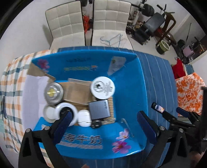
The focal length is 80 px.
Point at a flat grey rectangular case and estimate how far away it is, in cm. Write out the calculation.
Pixel: (98, 109)
Edge pixels: (89, 111), (109, 108)
Apparent size = √((109 - 89)² + (111 - 108)²) = 20 px
Actual size ≈ 5.7 cm
Distance = focal length · actual size / apparent size = 80 · 5.7 / 20 = 22.8 cm
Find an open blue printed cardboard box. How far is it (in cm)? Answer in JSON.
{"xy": [130, 82], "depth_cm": 20.3}
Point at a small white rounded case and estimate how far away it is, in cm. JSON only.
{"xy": [84, 118], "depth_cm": 22.1}
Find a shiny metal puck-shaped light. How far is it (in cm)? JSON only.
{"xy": [53, 91], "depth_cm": 19.5}
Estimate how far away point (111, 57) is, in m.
0.195
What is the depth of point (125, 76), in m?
0.220
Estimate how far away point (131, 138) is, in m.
0.170
